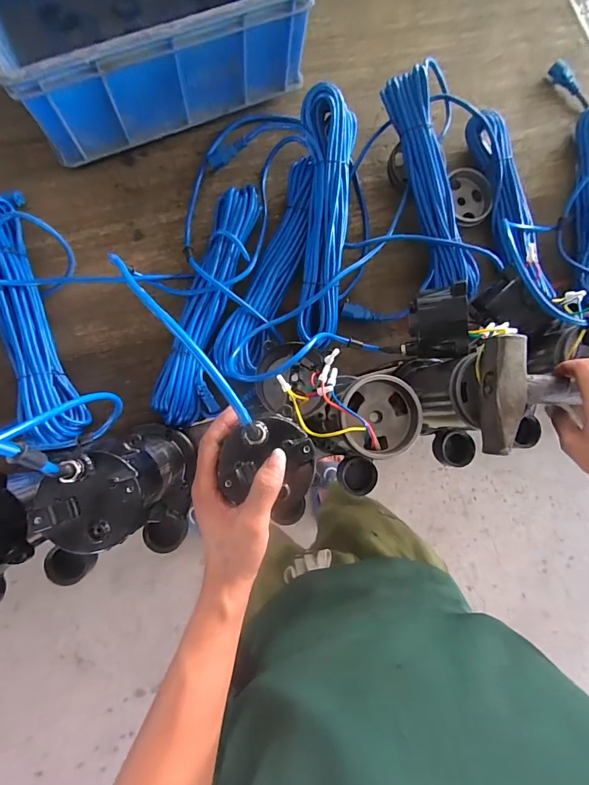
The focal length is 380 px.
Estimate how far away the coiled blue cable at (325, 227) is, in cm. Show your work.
Edge pixels: (330, 83), (323, 333)
True size ≈ 35.6 cm
Size in the image = √((330 - 323)² + (333 - 83)²) = 250 px
Depth = focal length × true size / size in the image = 380 × 35.6 / 250 = 54.1 cm
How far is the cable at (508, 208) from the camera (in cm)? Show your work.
Edge pixels: (484, 109), (542, 308)
True size ≈ 33.1 cm
Size in the image = √((542 - 484)² + (308 - 109)²) = 207 px
Depth = focal length × true size / size in the image = 380 × 33.1 / 207 = 60.8 cm
